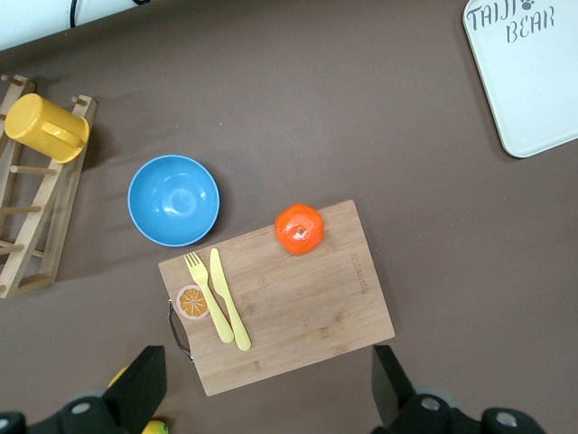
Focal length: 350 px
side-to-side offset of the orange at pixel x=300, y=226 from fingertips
right by 21 millimetres
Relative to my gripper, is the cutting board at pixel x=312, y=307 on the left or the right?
right
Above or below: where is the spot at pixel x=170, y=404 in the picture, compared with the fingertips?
below
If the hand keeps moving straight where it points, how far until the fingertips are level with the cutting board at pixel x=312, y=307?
393 millimetres
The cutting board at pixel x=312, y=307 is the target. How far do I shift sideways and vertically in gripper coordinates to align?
right by 42 millimetres, down by 113 millimetres
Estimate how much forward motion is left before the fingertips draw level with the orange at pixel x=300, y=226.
337 millimetres
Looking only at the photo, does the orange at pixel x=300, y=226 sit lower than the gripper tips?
no
